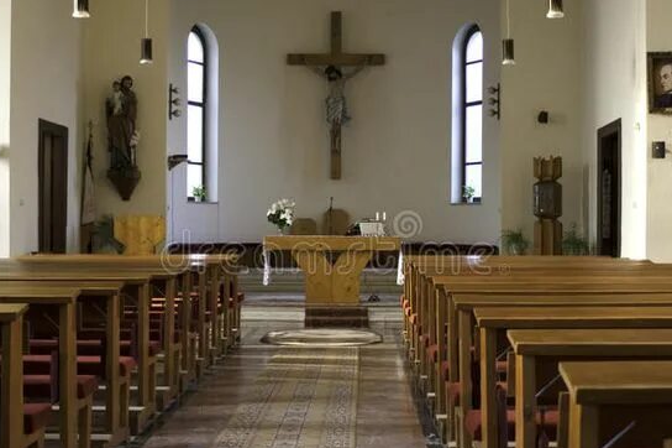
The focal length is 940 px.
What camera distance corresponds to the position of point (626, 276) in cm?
521

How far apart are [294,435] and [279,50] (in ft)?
38.0

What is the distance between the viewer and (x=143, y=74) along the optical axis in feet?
43.2

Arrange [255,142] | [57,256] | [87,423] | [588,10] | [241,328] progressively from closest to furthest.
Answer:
[87,423] < [57,256] < [241,328] < [588,10] < [255,142]

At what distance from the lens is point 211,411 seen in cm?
536

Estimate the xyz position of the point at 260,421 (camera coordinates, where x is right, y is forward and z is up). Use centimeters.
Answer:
(-41, 505, -106)

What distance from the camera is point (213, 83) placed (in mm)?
15531

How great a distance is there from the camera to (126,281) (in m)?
4.66

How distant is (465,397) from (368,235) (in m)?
6.48

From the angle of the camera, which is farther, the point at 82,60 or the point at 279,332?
the point at 82,60

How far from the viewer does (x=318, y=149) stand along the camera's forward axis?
15605 mm

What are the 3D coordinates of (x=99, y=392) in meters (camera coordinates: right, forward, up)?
(-1.47, 5.85, -1.05)

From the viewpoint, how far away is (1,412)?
10.1 feet

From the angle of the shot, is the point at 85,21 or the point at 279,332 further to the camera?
the point at 85,21

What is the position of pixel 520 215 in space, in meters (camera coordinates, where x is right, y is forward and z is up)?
(2.61, 13.36, 0.11)

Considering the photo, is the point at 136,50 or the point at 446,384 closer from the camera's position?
the point at 446,384

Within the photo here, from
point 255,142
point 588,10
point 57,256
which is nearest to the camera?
point 57,256

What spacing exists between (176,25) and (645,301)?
39.5 feet

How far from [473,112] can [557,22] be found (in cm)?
251

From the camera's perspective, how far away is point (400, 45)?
15.5m

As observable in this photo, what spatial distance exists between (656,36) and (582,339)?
8043mm

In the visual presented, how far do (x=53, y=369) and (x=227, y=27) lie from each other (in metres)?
12.4

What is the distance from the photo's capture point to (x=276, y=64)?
614 inches
